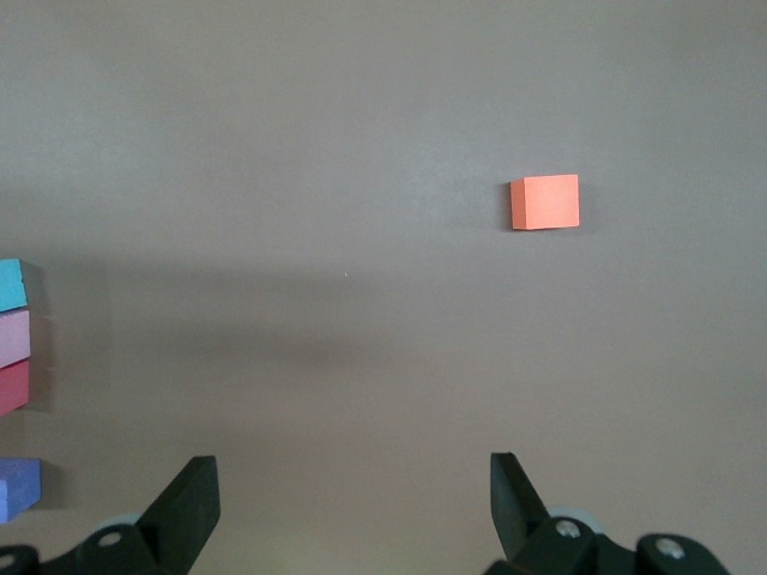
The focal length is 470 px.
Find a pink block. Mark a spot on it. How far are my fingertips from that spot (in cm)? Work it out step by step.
Where the fingertips would meet: pixel (355, 458), depth ≈ 16.4 cm
Pink block: pixel (14, 322), depth ≈ 57.8 cm
Ahead = object depth - fingertip depth = 57.8 - 16.4 = 41.4 cm
Right of the fingertips ≈ -45.7 cm
Down from the fingertips ≈ -1.8 cm
Straight-line distance = √(ahead² + right² + down²) = √(41.4² + (-45.7)² + (-1.8)²) = 61.7 cm
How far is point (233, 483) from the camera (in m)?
0.64
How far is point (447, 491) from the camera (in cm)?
64.1
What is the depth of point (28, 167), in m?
0.58
